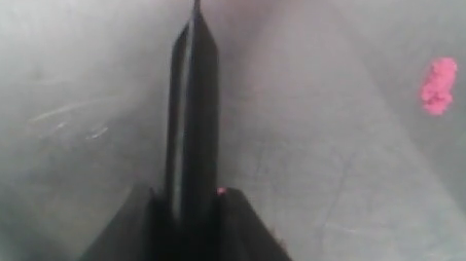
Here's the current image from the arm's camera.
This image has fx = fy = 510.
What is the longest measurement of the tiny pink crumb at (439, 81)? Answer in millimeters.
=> 15 mm
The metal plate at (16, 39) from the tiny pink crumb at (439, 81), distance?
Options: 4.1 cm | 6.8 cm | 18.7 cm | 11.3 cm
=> 11.3 cm
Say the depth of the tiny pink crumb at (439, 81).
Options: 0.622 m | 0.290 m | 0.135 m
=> 0.135 m
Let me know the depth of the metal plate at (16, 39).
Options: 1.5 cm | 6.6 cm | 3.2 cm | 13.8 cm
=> 13.8 cm
